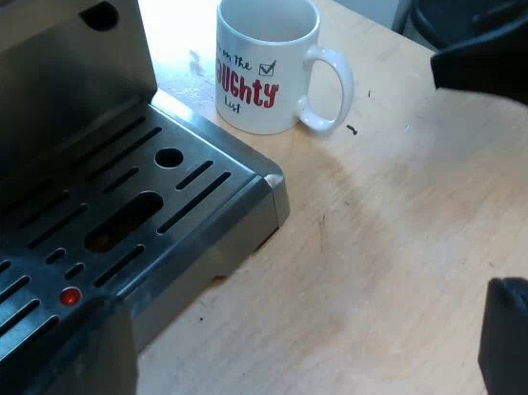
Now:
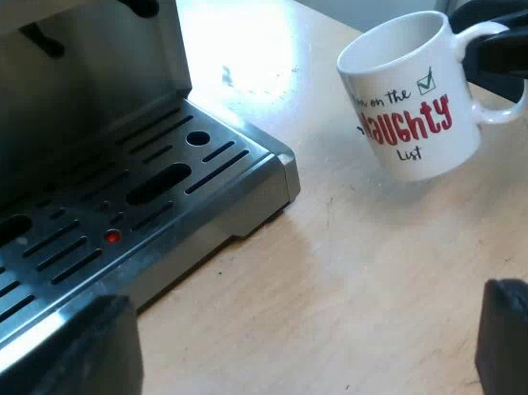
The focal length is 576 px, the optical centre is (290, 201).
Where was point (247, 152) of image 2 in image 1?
[228, 175]
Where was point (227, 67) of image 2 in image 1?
[194, 51]
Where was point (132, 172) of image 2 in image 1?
[91, 207]
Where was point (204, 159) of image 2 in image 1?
[178, 186]
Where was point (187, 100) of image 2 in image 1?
[152, 106]
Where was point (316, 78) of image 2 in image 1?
hidden
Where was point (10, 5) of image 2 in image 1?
out of view
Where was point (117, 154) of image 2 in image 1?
[71, 182]
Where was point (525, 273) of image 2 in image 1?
out of view
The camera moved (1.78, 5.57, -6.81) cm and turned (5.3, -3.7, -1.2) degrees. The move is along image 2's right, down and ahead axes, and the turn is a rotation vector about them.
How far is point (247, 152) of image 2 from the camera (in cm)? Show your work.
Match in image 1: (228, 175)
Lens distortion: small
Without the rotation = (228, 175) rotated by (-5.3, 3.7, 1.2) degrees = (265, 227)
Parallax in y = 227 - 152 = 75 px
Pixels from centre = 227 - 201 = 26 px
Depth = (focal length * move down - pixels from centre * move ahead) / parallax = (576 * 5.57 - 26 * (-6.81)) / 75 = (3208.32 - (-177.06)) / 75 = 3385.38 / 75 = 45.1 cm
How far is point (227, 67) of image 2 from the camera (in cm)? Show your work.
Match in image 1: (194, 51)
Lens distortion: small
Without the rotation = (194, 51) rotated by (-5.3, 3.7, 1.2) degrees = (236, 106)
Parallax in y = 106 - 67 = 39 px
Pixels from centre = 106 - 201 = -95 px
Depth = (focal length * move down - pixels from centre * move ahead) / parallax = (576 * 5.57 - (-95) * (-6.81)) / 39 = (3208.32 - 646.95) / 39 = 2561.37 / 39 = 65.7 cm
